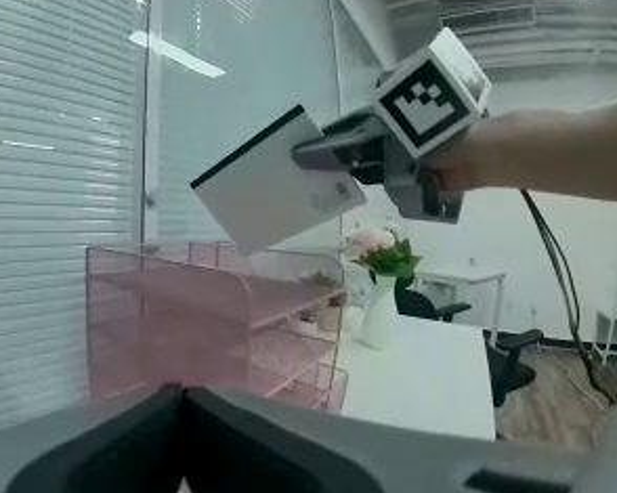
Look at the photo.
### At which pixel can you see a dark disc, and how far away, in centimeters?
I'd need a view that shows the dark disc, and this one doesn't.

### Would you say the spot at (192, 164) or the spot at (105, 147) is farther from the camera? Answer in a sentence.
Comparing how far the spot at (192, 164) and the spot at (105, 147) are from the camera, the farther is the spot at (192, 164).

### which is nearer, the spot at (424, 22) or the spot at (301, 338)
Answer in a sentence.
Of the spot at (424, 22) and the spot at (301, 338), the shallower in depth is the spot at (301, 338).

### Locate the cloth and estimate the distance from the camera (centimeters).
I don't see the cloth anywhere in the frame.

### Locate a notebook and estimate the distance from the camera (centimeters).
(269, 185), 36.4 cm

